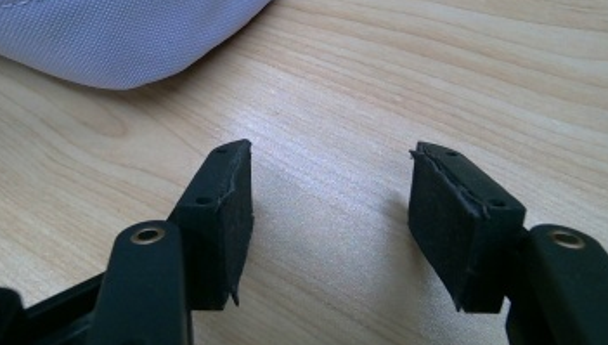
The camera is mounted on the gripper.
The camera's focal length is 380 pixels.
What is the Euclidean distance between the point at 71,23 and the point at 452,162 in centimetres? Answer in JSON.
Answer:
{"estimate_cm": 9.8}
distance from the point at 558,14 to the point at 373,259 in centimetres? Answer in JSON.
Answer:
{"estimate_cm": 13.1}
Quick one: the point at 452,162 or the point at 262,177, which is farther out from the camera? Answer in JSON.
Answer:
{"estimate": "point at 262,177"}
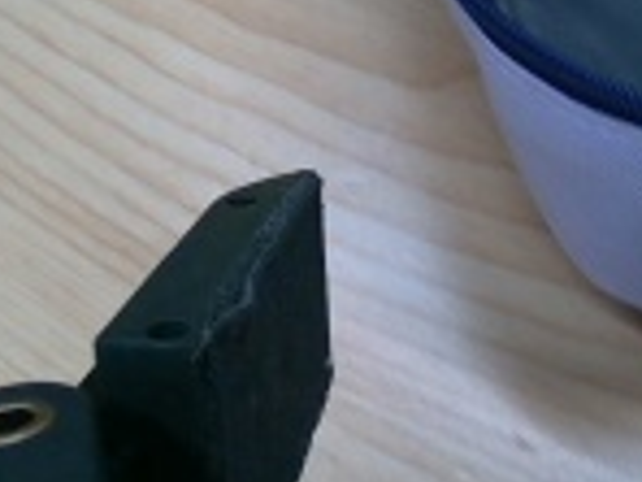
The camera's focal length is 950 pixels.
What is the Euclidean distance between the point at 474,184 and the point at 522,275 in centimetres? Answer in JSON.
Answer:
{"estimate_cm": 2.4}
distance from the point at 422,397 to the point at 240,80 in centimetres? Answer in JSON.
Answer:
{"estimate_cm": 8.8}
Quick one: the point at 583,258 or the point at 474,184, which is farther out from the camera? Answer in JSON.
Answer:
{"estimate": "point at 474,184"}
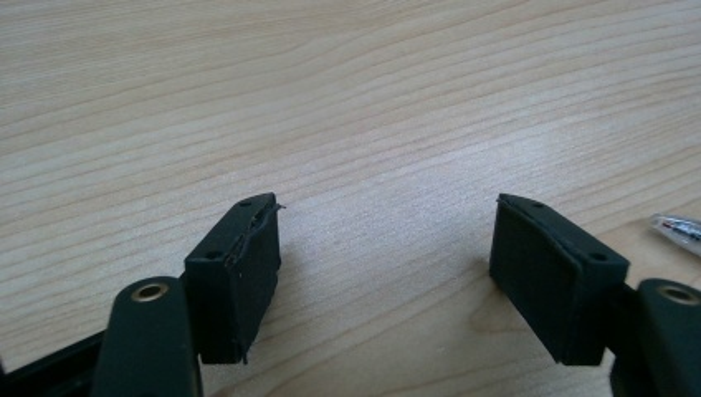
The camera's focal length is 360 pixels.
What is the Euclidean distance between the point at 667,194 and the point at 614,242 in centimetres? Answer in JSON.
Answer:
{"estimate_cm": 2.9}
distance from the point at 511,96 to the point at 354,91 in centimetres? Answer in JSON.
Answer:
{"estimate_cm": 6.2}
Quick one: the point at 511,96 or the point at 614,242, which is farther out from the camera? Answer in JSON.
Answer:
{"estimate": "point at 511,96"}
